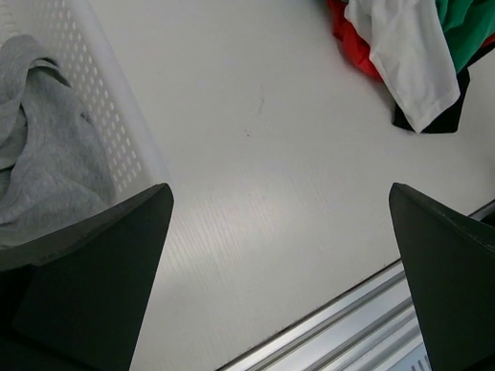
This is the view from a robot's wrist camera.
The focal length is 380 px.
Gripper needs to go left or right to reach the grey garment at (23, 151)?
left
